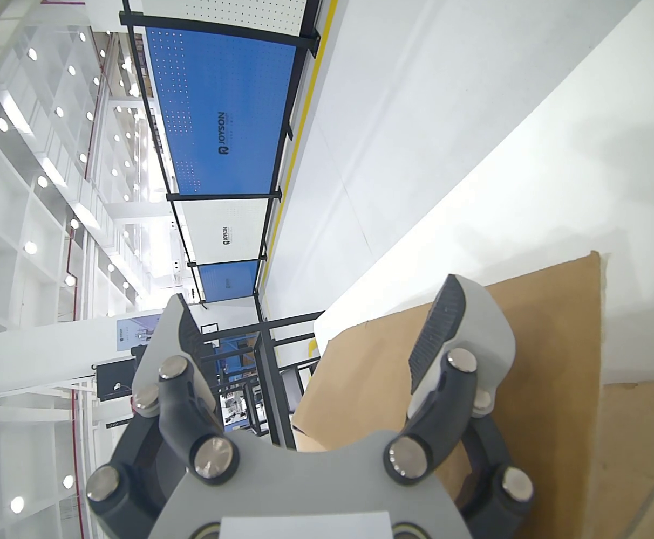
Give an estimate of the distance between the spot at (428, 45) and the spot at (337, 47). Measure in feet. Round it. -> approximately 3 feet
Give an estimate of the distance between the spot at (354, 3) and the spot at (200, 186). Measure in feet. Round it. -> approximately 7 feet
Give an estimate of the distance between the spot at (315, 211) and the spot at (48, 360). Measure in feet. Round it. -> approximately 12 feet
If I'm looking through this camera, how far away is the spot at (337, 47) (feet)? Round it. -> approximately 5 feet
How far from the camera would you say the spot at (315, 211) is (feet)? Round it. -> approximately 7 feet
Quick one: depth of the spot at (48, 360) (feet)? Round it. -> approximately 9 feet
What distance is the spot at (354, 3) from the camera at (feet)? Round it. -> approximately 4 feet
